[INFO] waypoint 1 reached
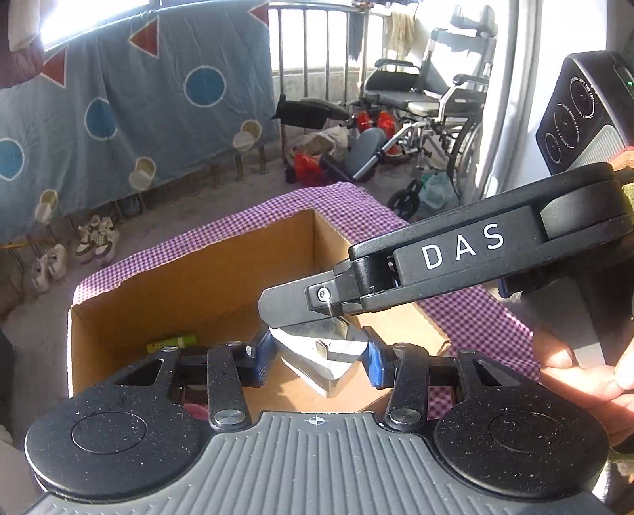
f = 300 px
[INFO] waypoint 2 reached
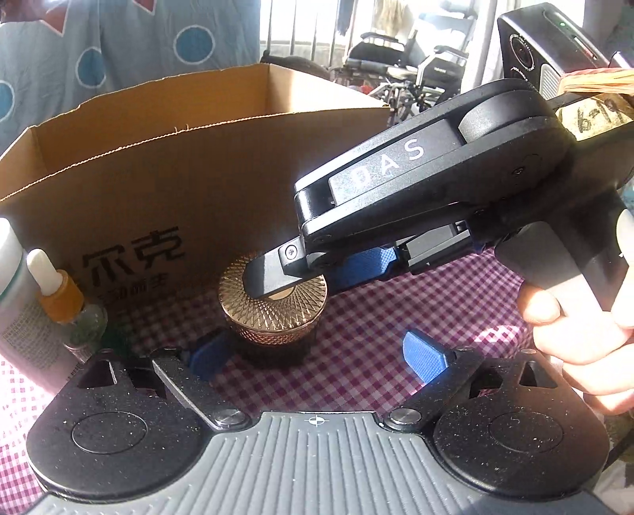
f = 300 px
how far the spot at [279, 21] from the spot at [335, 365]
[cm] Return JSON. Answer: {"answer_cm": 164.1}
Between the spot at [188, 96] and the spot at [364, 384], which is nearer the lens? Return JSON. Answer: {"answer": "spot at [364, 384]"}
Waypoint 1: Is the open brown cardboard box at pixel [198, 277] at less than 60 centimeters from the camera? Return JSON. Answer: {"answer": true}
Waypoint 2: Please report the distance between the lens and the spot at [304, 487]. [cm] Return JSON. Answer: {"answer_cm": 4.2}
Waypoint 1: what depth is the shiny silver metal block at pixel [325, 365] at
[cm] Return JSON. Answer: {"answer_cm": 12.0}
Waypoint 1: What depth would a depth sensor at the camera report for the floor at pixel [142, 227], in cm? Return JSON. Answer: {"answer_cm": 118.0}
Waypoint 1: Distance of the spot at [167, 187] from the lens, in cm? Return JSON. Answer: {"answer_cm": 129.1}
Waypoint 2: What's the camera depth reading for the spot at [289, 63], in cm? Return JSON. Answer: {"answer_cm": 91.5}
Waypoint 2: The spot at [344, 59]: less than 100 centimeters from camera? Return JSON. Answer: {"answer": false}
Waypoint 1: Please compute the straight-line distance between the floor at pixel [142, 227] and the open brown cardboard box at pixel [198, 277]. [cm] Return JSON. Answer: {"answer_cm": 114.0}
